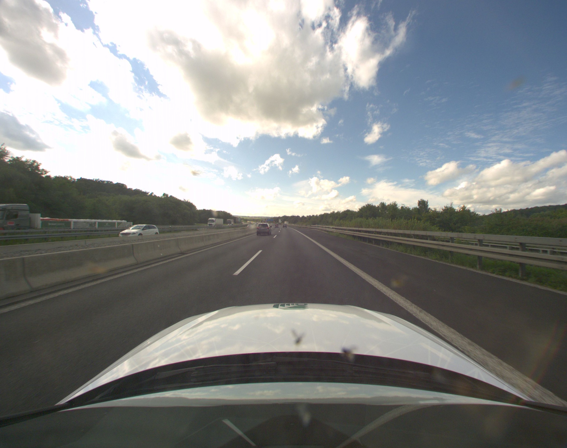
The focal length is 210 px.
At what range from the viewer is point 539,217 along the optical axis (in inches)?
2679

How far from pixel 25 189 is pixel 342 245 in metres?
47.9

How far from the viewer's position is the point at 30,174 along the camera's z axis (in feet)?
115

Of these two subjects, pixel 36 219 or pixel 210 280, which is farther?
pixel 36 219

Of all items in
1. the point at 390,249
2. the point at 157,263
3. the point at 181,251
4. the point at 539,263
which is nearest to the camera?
the point at 539,263

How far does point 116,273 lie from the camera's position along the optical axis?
6947 millimetres

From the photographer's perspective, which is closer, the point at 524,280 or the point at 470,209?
the point at 524,280

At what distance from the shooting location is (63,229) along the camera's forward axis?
67.7 ft

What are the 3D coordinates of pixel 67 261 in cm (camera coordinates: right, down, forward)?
(-634, 109, 611)

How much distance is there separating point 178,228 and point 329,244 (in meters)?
40.4

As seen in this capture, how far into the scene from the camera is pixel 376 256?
9.63 m

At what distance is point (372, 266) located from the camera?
7.50 metres

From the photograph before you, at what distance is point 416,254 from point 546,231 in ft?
68.3

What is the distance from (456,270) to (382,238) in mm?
8068

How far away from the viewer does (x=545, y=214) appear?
68233 mm

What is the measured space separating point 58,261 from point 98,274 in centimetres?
118

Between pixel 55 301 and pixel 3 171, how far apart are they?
44.0 meters

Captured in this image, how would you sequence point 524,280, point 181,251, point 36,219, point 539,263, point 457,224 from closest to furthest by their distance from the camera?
point 539,263
point 524,280
point 181,251
point 36,219
point 457,224

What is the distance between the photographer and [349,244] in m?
15.6

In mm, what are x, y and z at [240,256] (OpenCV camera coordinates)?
(-2264, 1611, 10183)

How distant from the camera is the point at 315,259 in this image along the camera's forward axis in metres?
9.10

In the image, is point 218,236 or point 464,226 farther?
point 464,226

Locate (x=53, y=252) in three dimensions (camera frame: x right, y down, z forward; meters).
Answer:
(-7.58, 0.96, 6.87)
